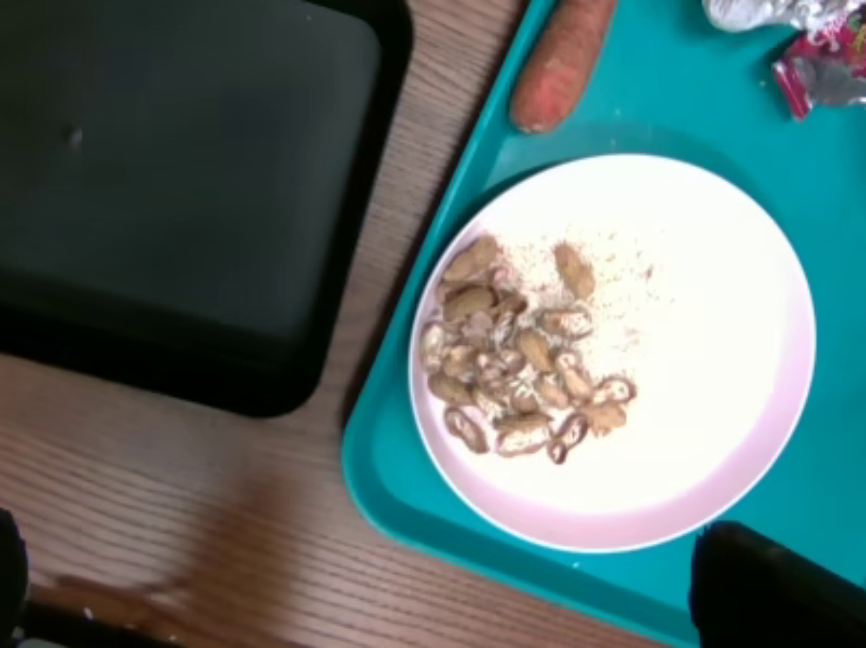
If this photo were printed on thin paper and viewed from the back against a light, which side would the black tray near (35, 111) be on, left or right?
Right
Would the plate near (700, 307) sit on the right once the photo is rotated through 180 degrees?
No
